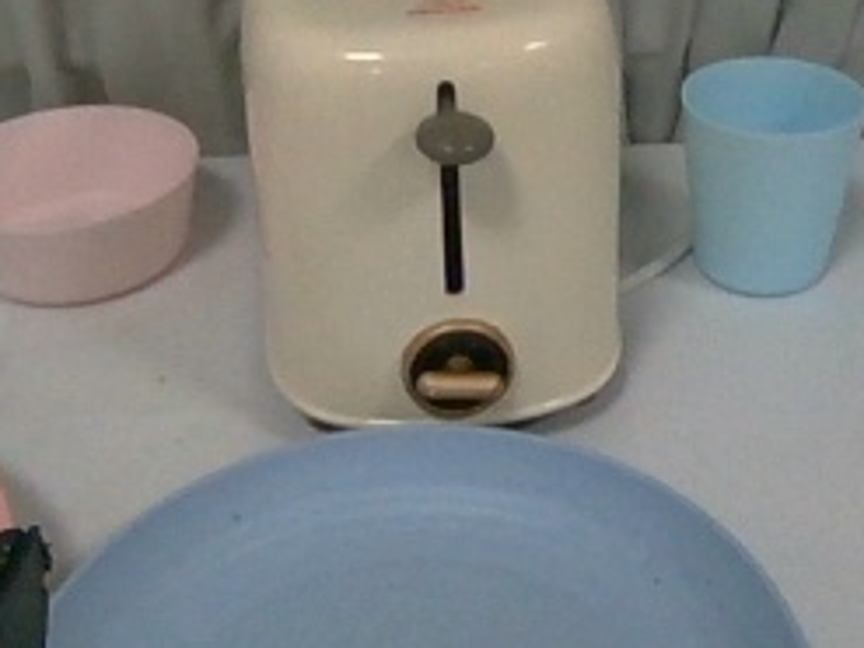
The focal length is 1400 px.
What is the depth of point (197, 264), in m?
0.62
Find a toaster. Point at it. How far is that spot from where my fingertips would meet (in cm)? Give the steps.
Where the fingertips would meet: at (554, 537), depth ≈ 10.0 cm
Toaster: at (432, 120), depth ≈ 43.3 cm
Ahead = object depth - fingertip depth = 43.3 - 10.0 = 33.3 cm
Right of the fingertips ≈ -1.2 cm
Down from the fingertips ≈ -5.4 cm
Total distance = √(ahead² + right² + down²) = √(33.3² + (-1.2)² + (-5.4)²) = 33.8 cm
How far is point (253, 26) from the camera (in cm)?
47.0
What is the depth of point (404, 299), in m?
0.47
